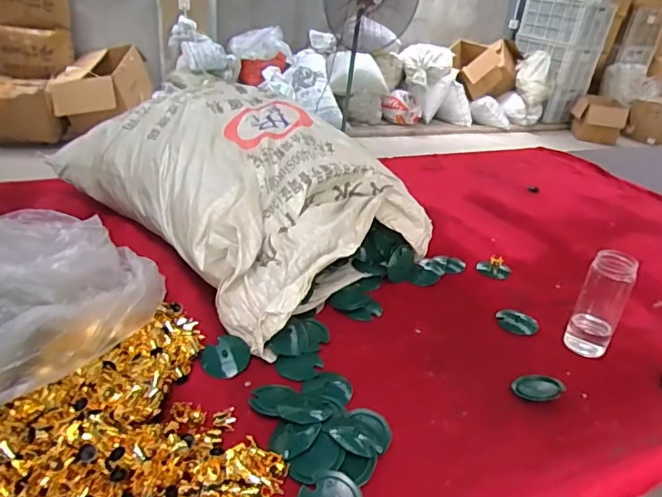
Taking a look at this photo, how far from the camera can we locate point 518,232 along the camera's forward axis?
134.1 centimetres

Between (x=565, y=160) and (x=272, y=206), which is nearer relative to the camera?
(x=272, y=206)

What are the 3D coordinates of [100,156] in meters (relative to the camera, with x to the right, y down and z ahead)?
(-0.537, -0.215, 1.142)

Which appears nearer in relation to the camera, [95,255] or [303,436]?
[303,436]

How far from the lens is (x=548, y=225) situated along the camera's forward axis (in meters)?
1.396

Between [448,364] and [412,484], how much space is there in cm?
26.6

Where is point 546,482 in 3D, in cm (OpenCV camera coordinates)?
(28.2, 30.6, 64.2)

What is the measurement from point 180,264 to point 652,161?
93.09 inches

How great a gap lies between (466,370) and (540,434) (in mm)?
156

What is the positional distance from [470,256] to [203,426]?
77.1 centimetres

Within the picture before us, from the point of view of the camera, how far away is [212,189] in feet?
2.870

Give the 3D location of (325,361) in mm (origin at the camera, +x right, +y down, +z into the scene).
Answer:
(-8, 186, 805)

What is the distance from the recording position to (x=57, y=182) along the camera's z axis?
4.448 ft

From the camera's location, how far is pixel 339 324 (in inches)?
35.38

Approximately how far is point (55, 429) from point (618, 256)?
0.875 metres

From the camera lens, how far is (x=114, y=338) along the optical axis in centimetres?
70.6

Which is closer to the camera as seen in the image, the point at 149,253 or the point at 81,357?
the point at 81,357

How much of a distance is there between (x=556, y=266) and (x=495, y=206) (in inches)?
13.75

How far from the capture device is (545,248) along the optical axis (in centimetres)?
126.7

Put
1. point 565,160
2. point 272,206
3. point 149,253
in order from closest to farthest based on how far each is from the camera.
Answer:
1. point 272,206
2. point 149,253
3. point 565,160

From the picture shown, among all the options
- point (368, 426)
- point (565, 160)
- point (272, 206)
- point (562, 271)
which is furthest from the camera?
point (565, 160)

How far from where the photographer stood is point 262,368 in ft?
2.591

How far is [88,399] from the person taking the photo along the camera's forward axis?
628 mm
